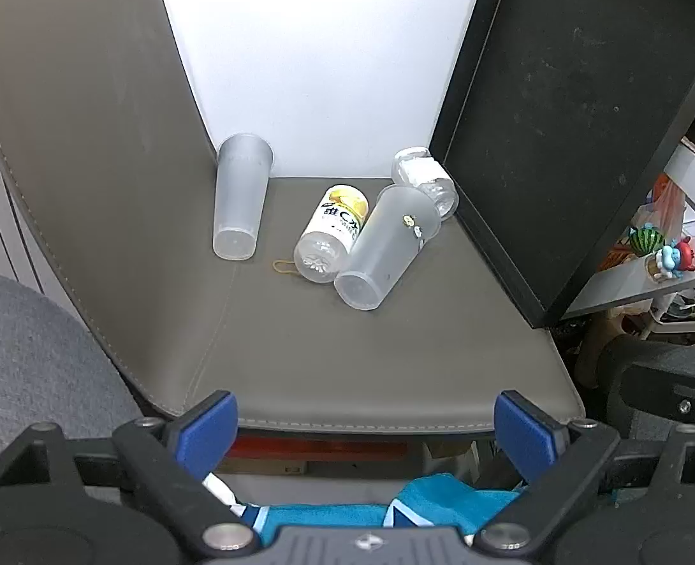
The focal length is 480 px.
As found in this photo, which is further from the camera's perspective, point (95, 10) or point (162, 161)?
point (162, 161)

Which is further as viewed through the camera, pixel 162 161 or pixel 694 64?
pixel 162 161

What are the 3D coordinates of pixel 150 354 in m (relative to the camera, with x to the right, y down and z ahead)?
(-0.182, 0.066, 0.411)

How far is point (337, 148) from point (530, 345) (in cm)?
41.0

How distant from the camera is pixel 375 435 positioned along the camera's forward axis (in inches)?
16.40

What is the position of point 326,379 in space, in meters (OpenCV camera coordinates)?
(-0.021, 0.093, 0.455)

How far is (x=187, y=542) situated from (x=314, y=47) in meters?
0.647

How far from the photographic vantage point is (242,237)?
0.553m

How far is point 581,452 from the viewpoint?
3.19 inches

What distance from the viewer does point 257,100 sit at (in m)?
0.641

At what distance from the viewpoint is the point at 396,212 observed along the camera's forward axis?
551 mm

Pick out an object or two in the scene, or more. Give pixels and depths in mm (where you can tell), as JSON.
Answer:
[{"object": "black open box", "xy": [582, 113], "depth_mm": 459}, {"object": "small rubber band", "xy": [284, 263]}, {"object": "grey chair seat", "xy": [373, 356], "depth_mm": 478}, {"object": "clear bottle", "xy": [426, 176]}, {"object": "yellow-labelled bottle", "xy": [330, 231], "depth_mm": 537}]

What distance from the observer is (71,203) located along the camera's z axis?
324 mm

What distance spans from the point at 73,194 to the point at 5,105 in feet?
0.322

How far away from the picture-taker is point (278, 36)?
57.9 cm

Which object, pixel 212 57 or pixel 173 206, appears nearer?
pixel 173 206

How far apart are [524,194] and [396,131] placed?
0.233m

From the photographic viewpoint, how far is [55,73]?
0.984ft
